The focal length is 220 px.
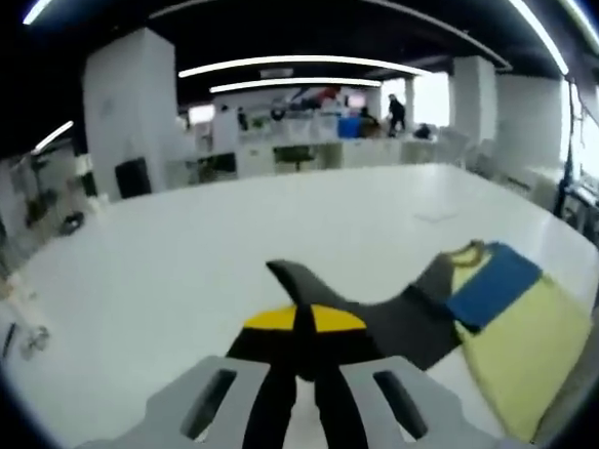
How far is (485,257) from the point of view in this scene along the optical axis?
360mm

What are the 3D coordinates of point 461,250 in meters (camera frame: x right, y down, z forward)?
(0.374, 0.066, 0.404)

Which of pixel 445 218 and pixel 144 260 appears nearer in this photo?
pixel 144 260

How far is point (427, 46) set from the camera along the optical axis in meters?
2.741

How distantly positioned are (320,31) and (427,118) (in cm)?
333.3

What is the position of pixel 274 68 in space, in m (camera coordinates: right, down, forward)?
(-0.700, -4.225, 4.799)

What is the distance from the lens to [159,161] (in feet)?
6.999

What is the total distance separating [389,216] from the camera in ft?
1.921

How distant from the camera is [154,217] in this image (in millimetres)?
679

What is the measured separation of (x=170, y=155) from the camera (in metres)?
2.336

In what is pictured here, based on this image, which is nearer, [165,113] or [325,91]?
[165,113]

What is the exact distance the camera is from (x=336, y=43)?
3.329 m

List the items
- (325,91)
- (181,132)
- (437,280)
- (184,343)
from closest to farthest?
(184,343) → (437,280) → (181,132) → (325,91)

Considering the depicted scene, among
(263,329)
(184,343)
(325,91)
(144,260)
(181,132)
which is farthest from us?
(325,91)

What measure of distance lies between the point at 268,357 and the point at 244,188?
0.880 m

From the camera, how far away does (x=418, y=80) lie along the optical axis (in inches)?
162.99

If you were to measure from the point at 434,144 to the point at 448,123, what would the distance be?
2.601 metres

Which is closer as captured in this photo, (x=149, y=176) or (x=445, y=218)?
(x=445, y=218)

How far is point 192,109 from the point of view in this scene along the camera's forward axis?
395.0 cm

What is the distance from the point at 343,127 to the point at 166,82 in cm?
247.2

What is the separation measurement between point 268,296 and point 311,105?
20.002 ft

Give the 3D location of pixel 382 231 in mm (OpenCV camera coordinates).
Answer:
(207, 18, 521)

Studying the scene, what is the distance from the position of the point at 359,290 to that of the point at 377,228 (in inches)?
9.06
